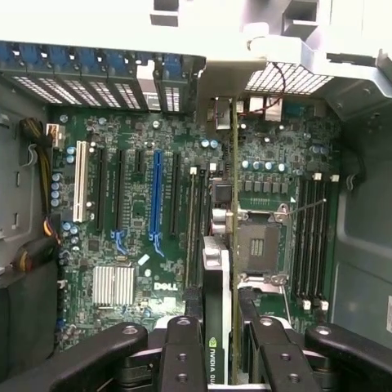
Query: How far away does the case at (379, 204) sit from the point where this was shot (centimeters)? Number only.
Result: 29.5
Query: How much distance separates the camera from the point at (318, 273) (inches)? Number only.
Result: 14.6
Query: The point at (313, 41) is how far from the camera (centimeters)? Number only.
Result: 38.6
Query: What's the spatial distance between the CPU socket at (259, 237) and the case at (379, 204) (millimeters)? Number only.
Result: 128
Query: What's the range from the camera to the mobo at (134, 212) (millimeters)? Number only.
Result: 361
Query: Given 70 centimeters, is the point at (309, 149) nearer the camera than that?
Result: yes
